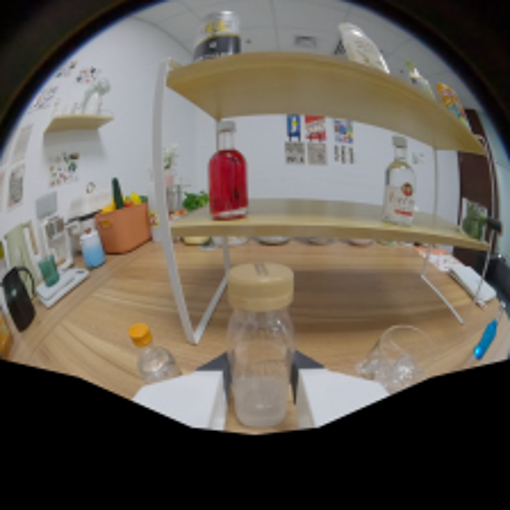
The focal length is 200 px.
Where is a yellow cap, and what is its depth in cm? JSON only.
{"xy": [260, 285], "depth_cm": 9.2}
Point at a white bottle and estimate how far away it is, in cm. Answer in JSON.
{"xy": [401, 178], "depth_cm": 14.5}
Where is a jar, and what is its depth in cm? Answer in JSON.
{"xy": [260, 331], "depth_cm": 9.6}
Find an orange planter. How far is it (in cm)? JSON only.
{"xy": [121, 231], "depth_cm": 53.2}
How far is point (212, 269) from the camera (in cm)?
44.7
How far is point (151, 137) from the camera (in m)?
1.07
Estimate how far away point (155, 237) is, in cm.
65.8
